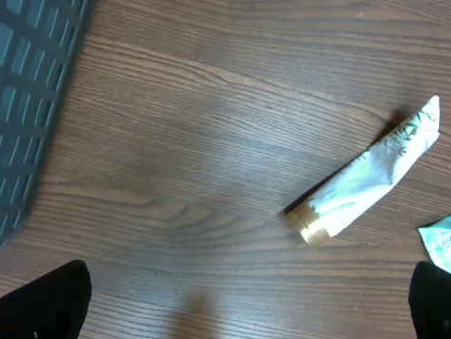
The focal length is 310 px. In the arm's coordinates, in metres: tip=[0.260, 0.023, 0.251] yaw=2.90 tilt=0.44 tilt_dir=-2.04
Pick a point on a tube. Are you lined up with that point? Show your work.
Tube: pixel (362, 183)
Spot straight below the gripper: (220, 193)
Gap right in the picture ≈ 0.155 m
Gap up in the picture ≈ 0.015 m
Picture right, in the arm's axes = (cos(yaw), sin(yaw)) = (cos(2.90), sin(2.90)) = (-0.971, 0.239)
Picture up, in the arm's axes = (-sin(yaw), cos(yaw)) = (-0.239, -0.971)
Move = gap right × picture right + gap up × picture up = 0.155 × (-0.971, 0.239) + 0.015 × (-0.239, -0.971) = (-0.154, 0.022) m
Target = tip + move = (0.260, 0.023) + (-0.154, 0.022) = (0.106, 0.045) m
Length of the move = √((-0.154)² + 0.022²) = 0.156 m
Lined up (within 0.02 m)? 0.156 ≥ 0.02, so no
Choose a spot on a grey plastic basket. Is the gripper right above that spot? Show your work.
Grey plastic basket: pixel (13, 39)
Spot straight below the gripper: (220, 193)
Gap right in the picture ≈ -0.151 m
Gap up in the picture ≈ 0.123 m
Picture right, in the arm's axes = (cos(yaw), sin(yaw)) = (cos(2.90), sin(2.90)) = (-0.971, 0.239)
Picture up, in the arm's axes = (-sin(yaw), cos(yaw)) = (-0.239, -0.971)
Move = gap right × picture right + gap up × picture up = -0.151 × (-0.971, 0.239) + 0.123 × (-0.239, -0.971) = (0.117, -0.156) m
Target = tip + move = (0.260, 0.023) + (0.117, -0.156) = (0.377, -0.133) m
Length of the move = √(0.117² + (-0.156)²) = 0.195 m
Lined up (within 0.02 m)? 0.195 ≥ 0.02, so no
